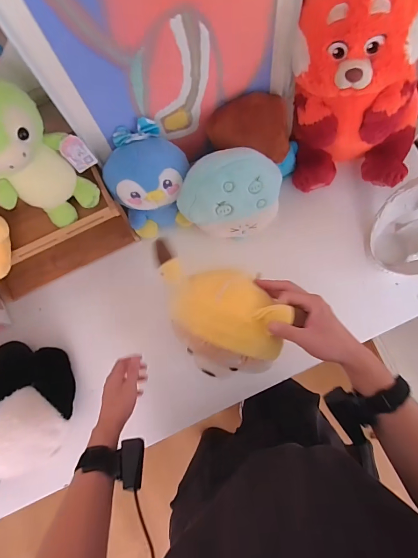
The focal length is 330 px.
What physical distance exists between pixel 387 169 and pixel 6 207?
71.3 cm

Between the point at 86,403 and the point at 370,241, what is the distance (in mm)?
716

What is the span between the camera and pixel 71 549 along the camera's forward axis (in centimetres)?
39.7

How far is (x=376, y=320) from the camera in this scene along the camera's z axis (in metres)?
0.744

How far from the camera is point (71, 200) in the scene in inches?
24.20

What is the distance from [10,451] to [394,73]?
91.5cm

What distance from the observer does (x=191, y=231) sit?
2.421 feet

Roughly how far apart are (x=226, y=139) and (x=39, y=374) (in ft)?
1.976

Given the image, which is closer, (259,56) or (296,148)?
(259,56)

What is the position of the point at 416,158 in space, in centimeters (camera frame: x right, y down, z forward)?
(50.9, -29.2, 79.1)

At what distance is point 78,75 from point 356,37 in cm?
41.0

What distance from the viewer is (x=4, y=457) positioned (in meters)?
0.597

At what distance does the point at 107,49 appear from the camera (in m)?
0.468

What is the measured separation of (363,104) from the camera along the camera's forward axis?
1.927 feet

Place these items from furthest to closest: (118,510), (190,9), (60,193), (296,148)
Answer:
(118,510)
(296,148)
(60,193)
(190,9)

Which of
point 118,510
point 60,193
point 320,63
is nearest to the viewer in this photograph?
point 320,63

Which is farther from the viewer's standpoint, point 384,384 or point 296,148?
point 296,148

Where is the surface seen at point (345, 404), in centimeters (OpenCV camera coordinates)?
(17.5, 16.1, 40.5)

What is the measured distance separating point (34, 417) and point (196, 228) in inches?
19.23

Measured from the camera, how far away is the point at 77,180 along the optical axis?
596mm

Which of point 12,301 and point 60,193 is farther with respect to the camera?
point 12,301

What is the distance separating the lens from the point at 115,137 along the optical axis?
1.971ft

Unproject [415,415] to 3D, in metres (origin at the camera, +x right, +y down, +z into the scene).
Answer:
(0.243, 0.161, 0.368)
